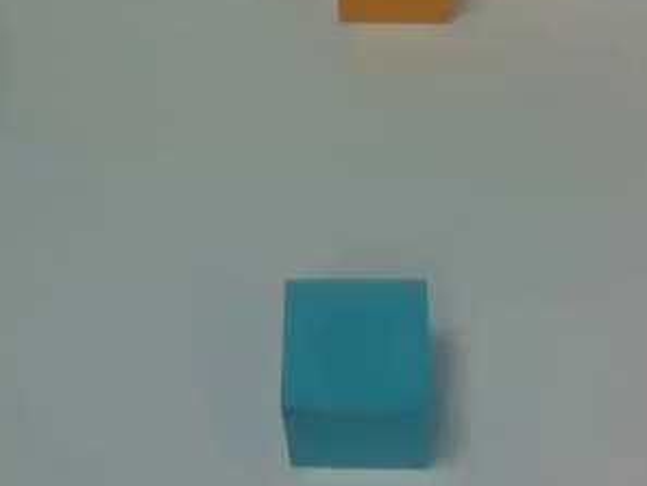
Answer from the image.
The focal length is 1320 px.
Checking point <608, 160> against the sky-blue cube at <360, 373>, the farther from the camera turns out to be point <608, 160>.
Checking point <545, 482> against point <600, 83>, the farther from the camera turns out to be point <600, 83>.
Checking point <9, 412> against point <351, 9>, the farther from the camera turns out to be point <351, 9>.
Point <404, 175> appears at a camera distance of 45 cm.
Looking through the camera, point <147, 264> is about 43 cm away.
